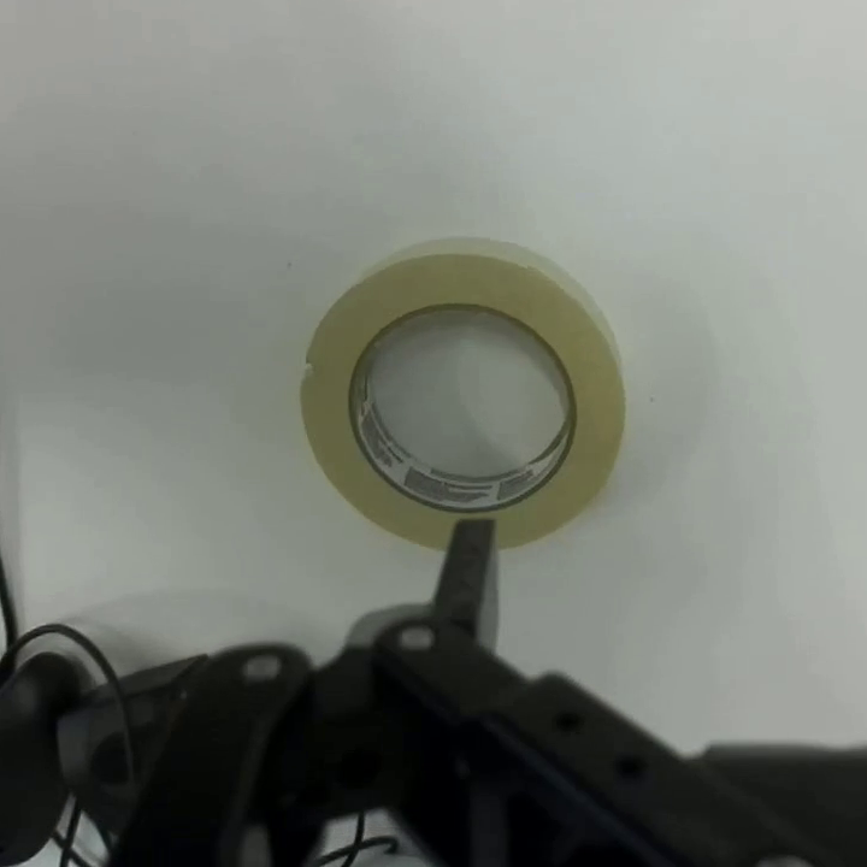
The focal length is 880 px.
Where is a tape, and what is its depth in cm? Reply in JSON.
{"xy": [446, 275], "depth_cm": 29.3}
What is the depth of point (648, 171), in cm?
30.2
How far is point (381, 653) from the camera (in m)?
0.113
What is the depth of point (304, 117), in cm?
29.9
